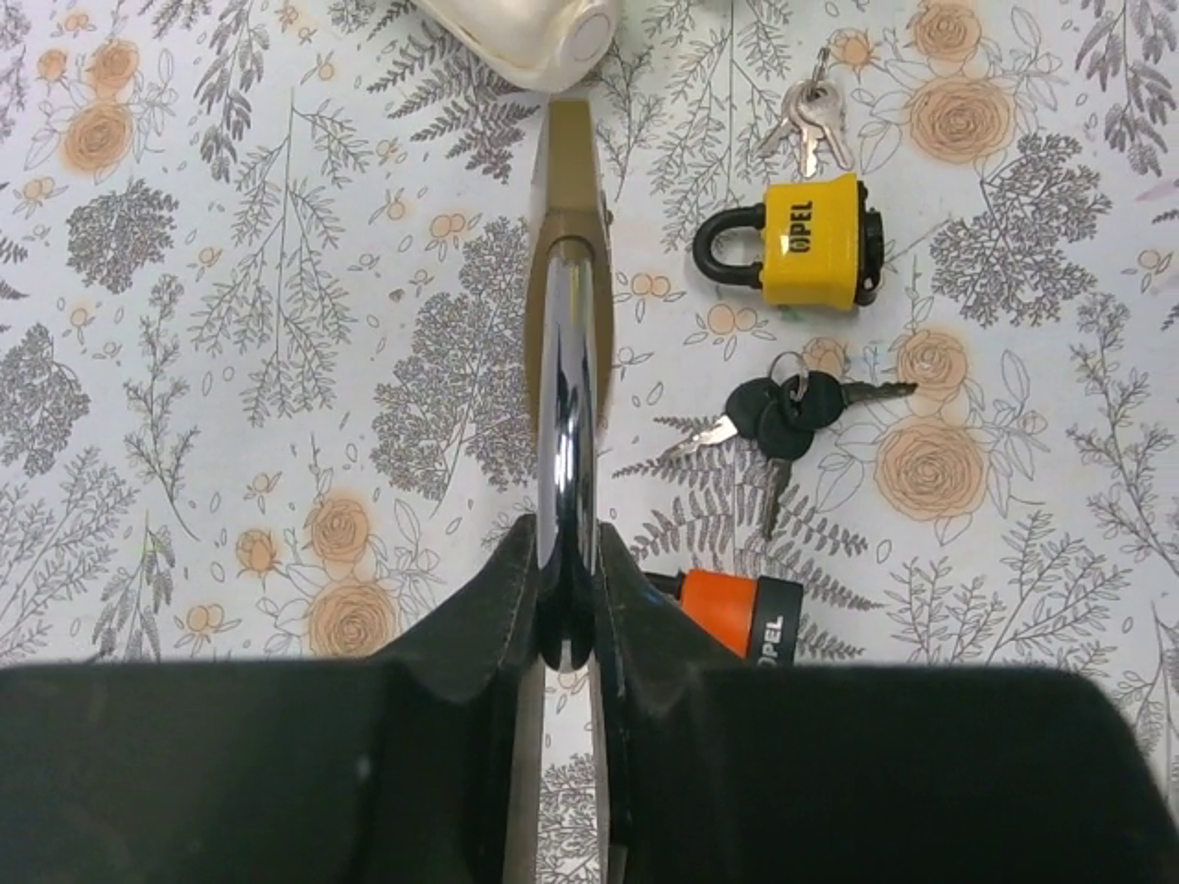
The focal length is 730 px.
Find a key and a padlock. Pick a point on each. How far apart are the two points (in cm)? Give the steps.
Key: pixel (824, 400), depth ~ 27.0 cm
Padlock: pixel (820, 229), depth ~ 26.5 cm
Offset in the image plane ~ 6.3 cm
Depth offset = 27.0 - 26.5 = 0.5 cm
Straight-line distance = sqrt(offset in the image plane**2 + depth offset**2) = sqrt(6.3**2 + 0.5**2) = 6.3 cm
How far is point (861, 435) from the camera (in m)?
0.28
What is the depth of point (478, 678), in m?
0.07
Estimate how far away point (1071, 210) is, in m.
0.28
